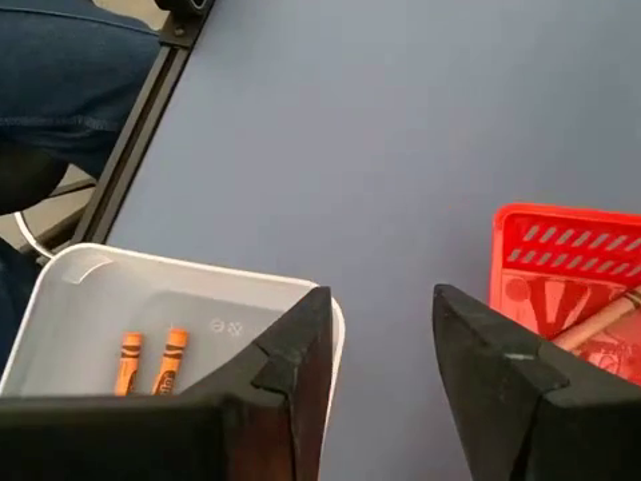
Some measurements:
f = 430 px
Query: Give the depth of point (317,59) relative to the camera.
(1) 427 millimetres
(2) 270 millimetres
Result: 2
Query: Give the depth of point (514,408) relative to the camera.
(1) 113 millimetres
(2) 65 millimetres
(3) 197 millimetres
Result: 2
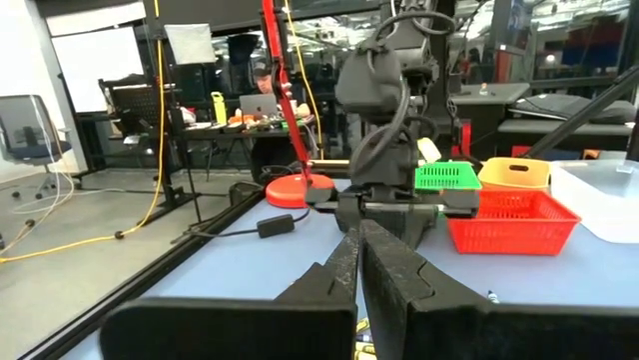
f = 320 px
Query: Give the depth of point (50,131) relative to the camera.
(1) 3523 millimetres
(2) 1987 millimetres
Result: 1
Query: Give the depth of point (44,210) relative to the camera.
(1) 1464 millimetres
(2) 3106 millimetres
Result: 2
